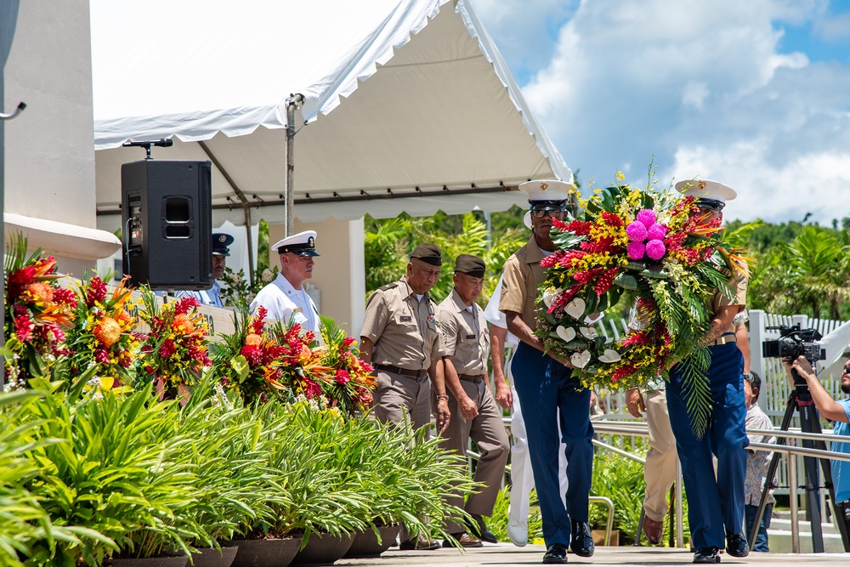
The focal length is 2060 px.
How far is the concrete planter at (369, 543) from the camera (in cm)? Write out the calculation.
Endpoints: (345, 555), (398, 527)
Real size ≈ 32.1 cm
Apparent size = √((398 - 345)² + (555 - 527)²) = 60 px
Distance from the camera = focal length · real size / apparent size = 2060 · 32.1 / 60 = 1102.1 cm
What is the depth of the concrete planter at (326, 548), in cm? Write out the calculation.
Endpoints: (291, 563), (354, 535)
Real size ≈ 33.5 cm
Apparent size = √((354 - 291)² + (563 - 535)²) = 69 px
Distance from the camera = focal length · real size / apparent size = 2060 · 33.5 / 69 = 1000.1 cm
